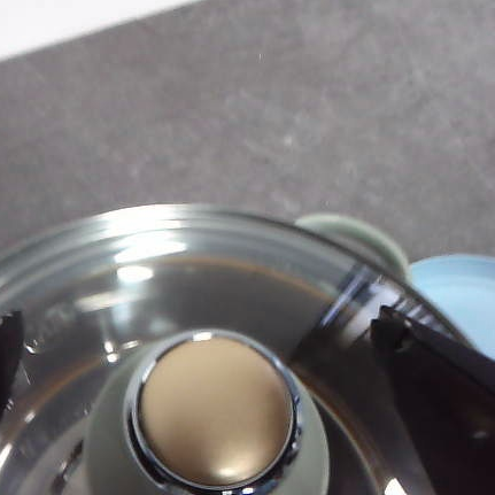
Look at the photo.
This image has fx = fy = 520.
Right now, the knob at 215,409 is 2.5 cm from the gripper tips.
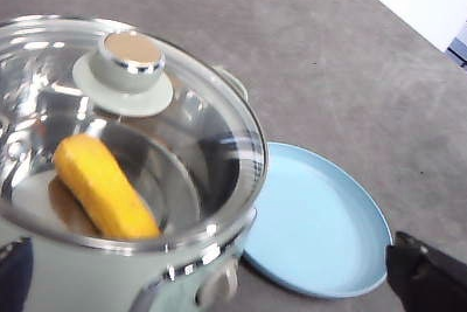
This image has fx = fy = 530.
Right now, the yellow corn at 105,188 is 27.5 cm from the gripper tips.
